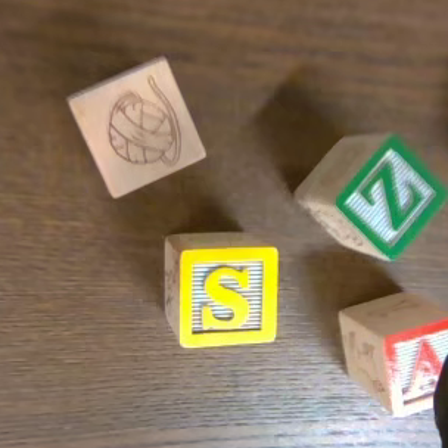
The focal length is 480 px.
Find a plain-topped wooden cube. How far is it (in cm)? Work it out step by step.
Position in the image: (401, 333)
Edges: (392, 297), (423, 409)
Apparent size = sqrt((423 - 392)**2 + (409 - 297)**2) = 116 px
Physical size ~ 4.1 cm
Distance from the camera = focal length * physical size / apparent size = 480 * 4.1 / 116 = 17.0 cm
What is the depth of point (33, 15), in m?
0.157
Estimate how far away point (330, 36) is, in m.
0.176
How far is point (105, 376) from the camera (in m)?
0.175
